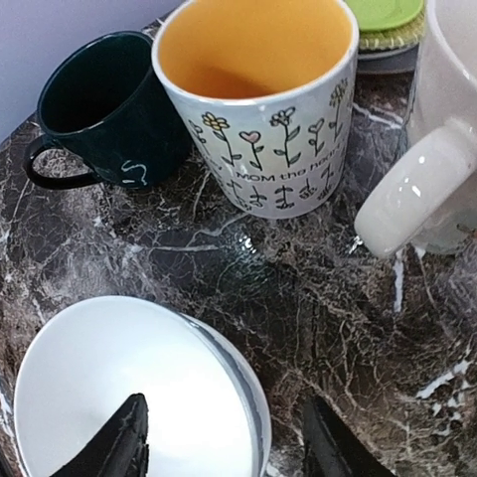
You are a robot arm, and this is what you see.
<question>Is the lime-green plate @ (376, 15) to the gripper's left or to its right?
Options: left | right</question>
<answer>right</answer>
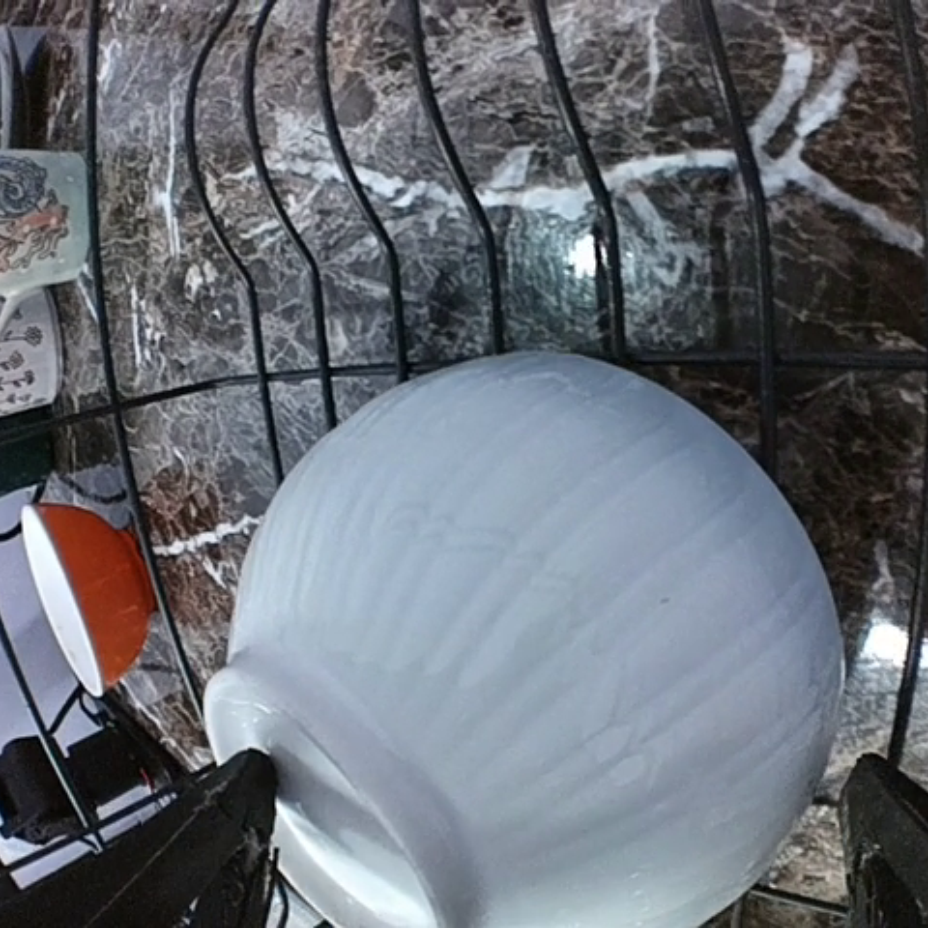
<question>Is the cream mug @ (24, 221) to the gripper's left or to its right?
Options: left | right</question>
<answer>left</answer>
